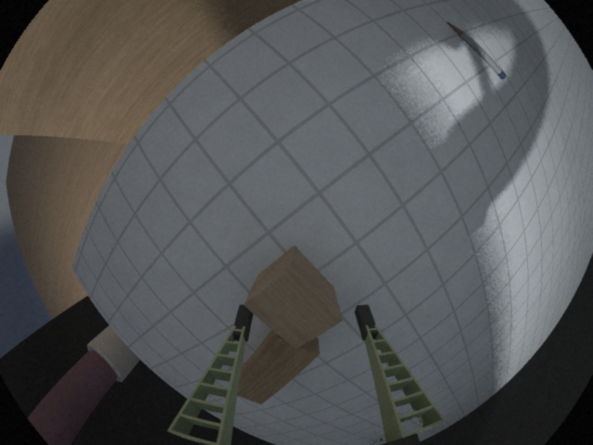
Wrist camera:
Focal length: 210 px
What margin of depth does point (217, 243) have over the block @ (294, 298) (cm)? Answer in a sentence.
That's about 3.9 cm.
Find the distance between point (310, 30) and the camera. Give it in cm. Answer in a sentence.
It's 11.2 cm away.
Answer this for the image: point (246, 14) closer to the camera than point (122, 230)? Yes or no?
no
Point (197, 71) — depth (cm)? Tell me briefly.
Around 12.1 cm.
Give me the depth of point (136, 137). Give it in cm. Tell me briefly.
Roughly 13.3 cm from the viewpoint.
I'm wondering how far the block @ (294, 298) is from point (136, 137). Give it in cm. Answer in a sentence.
I'd say 18.3 cm.
